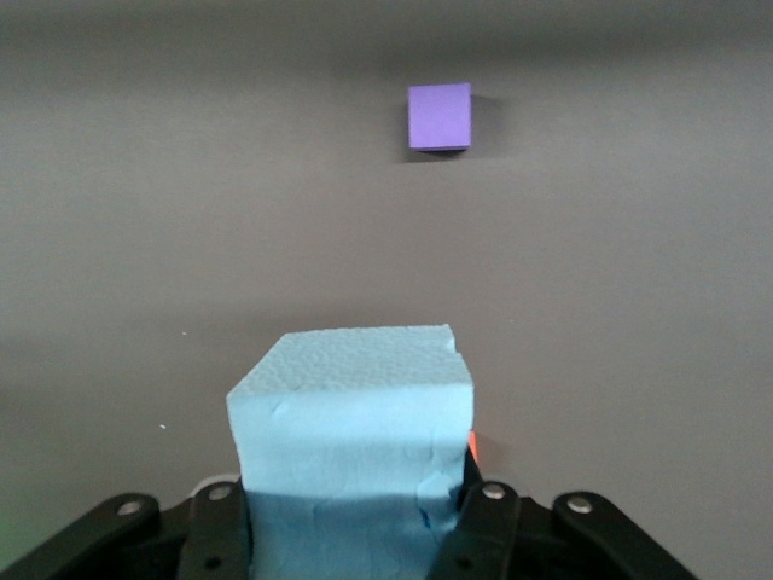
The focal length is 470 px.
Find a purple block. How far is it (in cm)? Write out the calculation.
Pixel: (439, 108)
Endpoints: (439, 85), (439, 150)
Span in pixels = 150 - 85 = 65 px
Physical span: about 6.3 cm
Depth = focal length * physical span / span in pixels = 470 * 6.3 / 65 = 45.6 cm
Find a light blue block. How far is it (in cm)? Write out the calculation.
Pixel: (353, 417)
Endpoints: (238, 453), (464, 453)
Span in pixels = 464 - 238 = 226 px
Physical span: about 5.3 cm
Depth = focal length * physical span / span in pixels = 470 * 5.3 / 226 = 11.0 cm
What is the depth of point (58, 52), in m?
0.567
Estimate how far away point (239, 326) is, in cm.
61.9
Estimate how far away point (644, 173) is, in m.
0.512
